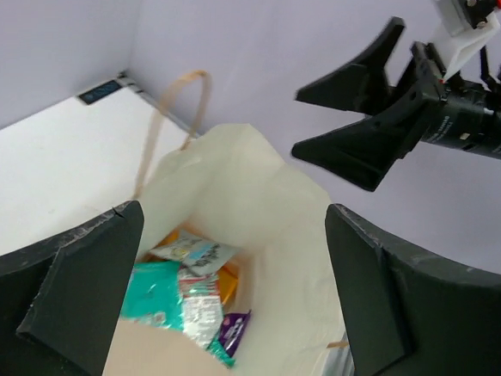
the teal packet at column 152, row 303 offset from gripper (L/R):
left 11 centimeters
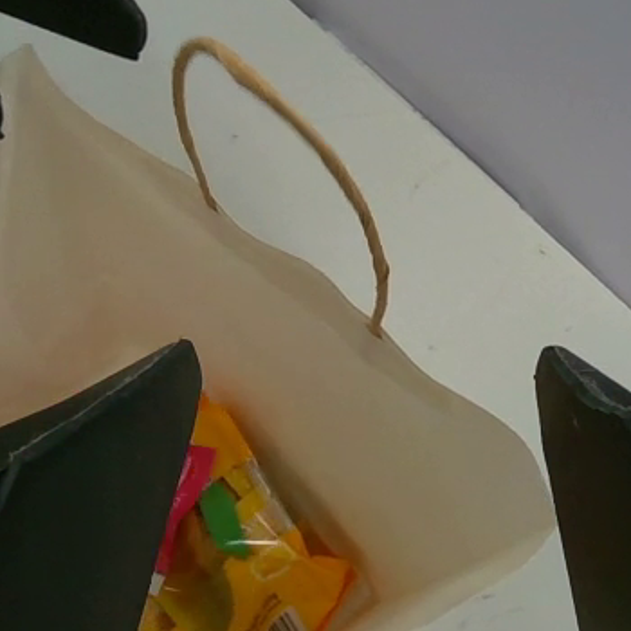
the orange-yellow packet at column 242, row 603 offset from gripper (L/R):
left 8 centimeters
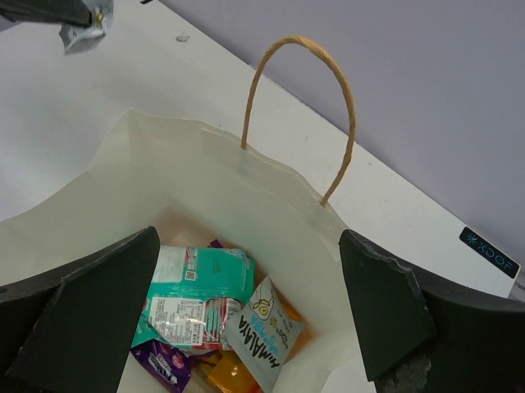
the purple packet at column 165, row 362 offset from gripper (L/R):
left 10 centimeters
